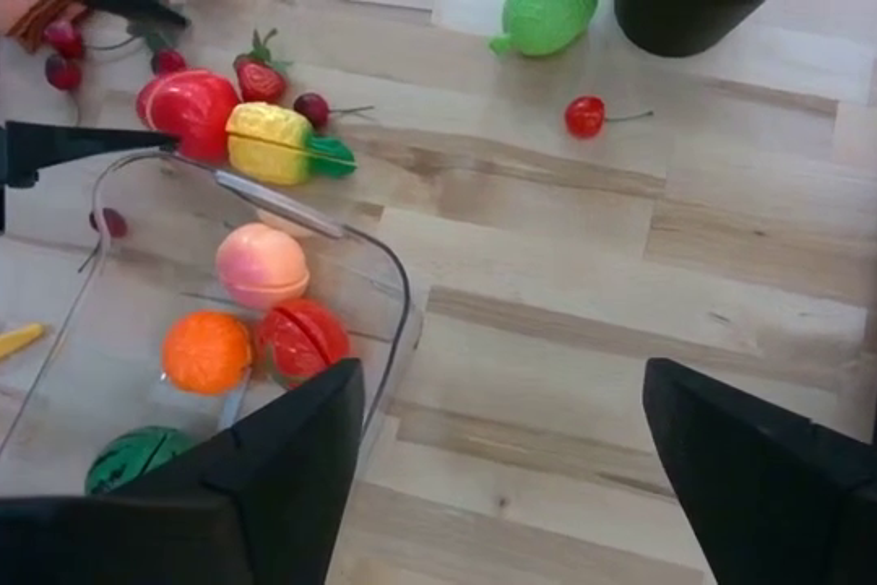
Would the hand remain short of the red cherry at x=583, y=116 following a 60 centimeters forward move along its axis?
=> no
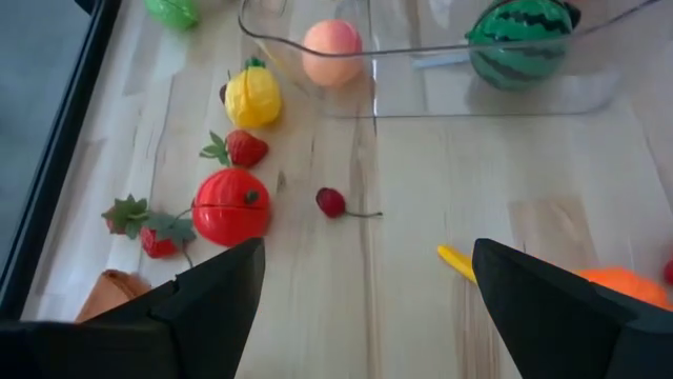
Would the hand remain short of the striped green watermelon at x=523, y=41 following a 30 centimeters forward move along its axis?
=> no
